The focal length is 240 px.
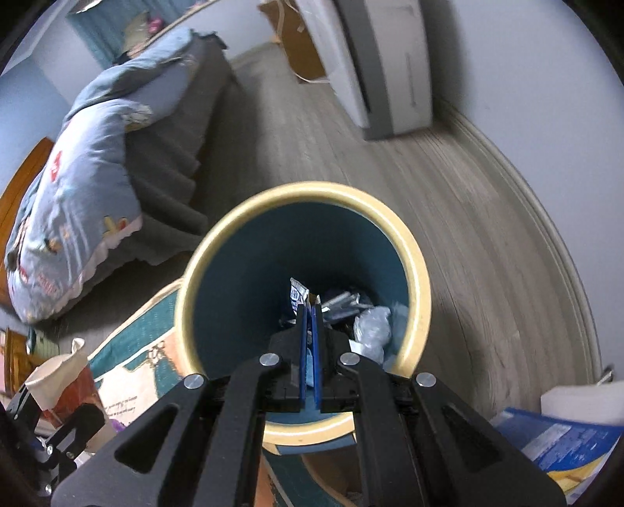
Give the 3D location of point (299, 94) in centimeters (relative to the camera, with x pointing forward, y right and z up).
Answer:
(91.8, -4.3, 73.1)

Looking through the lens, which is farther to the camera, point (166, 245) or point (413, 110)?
point (413, 110)

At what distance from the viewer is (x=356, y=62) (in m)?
0.414

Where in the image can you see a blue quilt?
(78, 164)

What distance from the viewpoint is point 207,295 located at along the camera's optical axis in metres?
0.267

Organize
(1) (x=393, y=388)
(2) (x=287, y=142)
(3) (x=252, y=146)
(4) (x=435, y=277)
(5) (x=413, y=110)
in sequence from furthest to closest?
(3) (x=252, y=146) > (2) (x=287, y=142) > (5) (x=413, y=110) > (4) (x=435, y=277) > (1) (x=393, y=388)

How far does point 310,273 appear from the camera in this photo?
0.380 metres

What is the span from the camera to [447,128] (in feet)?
1.831

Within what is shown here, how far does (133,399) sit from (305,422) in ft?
0.936

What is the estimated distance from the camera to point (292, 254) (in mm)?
330

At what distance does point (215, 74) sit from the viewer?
38.98 inches

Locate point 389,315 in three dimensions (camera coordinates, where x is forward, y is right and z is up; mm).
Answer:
(326, 116, -87)

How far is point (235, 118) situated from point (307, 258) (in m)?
1.018

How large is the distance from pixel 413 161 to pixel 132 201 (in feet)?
2.085

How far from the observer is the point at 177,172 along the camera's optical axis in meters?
0.530

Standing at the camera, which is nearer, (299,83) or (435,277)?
(435,277)

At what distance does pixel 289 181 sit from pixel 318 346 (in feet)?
2.031

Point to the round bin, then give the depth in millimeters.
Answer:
(413, 250), 182 millimeters

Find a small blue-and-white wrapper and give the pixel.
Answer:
(297, 293)

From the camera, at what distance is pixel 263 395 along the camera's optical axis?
6.5 centimetres
